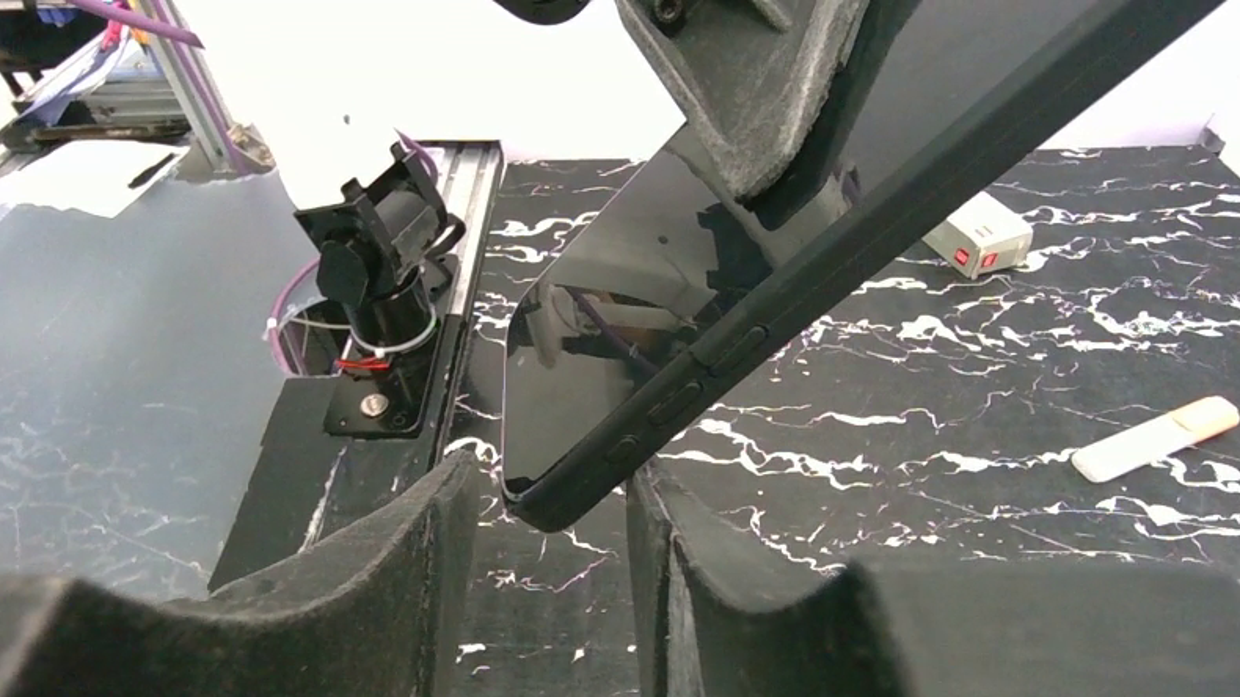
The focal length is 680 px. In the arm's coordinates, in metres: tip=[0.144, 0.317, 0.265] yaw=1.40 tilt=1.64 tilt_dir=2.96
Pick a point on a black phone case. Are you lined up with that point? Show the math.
Black phone case: pixel (1123, 32)
Where the gripper would land if it went straight down: (549, 464)
Gap right in the image ≈ 0.075 m
Gap up in the image ≈ -0.006 m (as if seen from straight overhead; perspective puts the point's pixel above the landing spot)
Image right, in the arm's axes = (cos(yaw), sin(yaw)) = (cos(1.40), sin(1.40)) = (0.170, 0.985)
Image up, in the arm's axes = (-sin(yaw), cos(yaw)) = (-0.985, 0.170)
Move = gap right × image right + gap up × image up = 0.075 × (0.170, 0.985) + (-0.006) × (-0.985, 0.170) = (0.019, 0.073) m
Goal = tip + move = (0.144, 0.317) + (0.019, 0.073) = (0.163, 0.390) m
Length of the move = √(0.019² + 0.073²) = 0.075 m
Lined up (within 0.02 m)? 0.075 ≥ 0.02, so no
